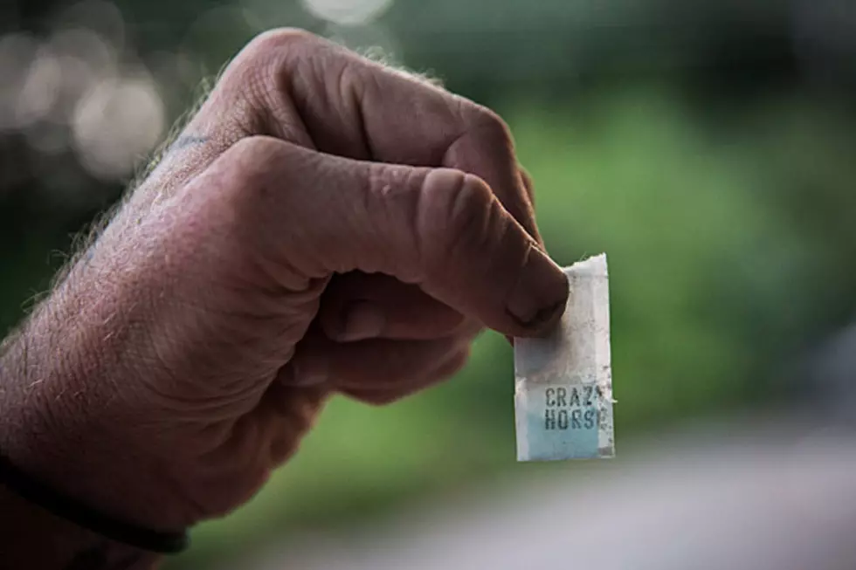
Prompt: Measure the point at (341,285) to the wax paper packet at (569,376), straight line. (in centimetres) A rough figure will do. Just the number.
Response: 6

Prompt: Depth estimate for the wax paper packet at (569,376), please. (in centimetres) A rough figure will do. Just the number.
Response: 25

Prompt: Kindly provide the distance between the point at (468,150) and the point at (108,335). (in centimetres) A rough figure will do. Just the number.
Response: 9

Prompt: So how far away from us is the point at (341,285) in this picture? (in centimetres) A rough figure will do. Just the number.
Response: 28

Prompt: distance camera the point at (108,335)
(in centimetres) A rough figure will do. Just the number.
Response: 26

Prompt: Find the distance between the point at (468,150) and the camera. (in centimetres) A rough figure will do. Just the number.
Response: 27

